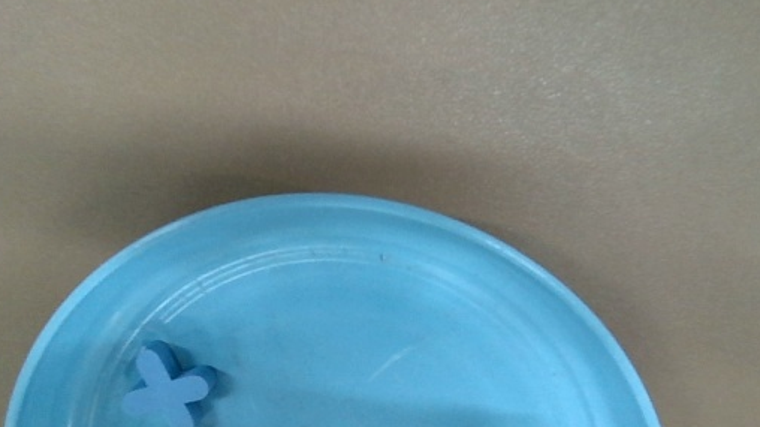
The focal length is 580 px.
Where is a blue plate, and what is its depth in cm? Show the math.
Location: (391, 351)
Edge pixels: (13, 392), (626, 359)
Span in the image = sqrt((626 - 13)**2 + (392 - 359)**2) = 614 px
Actual span ~ 17.0 cm
Distance = focal length * actual span / span in the image = 580 * 17.0 / 614 = 16.1 cm
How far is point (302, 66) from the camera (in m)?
0.16
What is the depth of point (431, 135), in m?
0.16
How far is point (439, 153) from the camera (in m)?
0.16
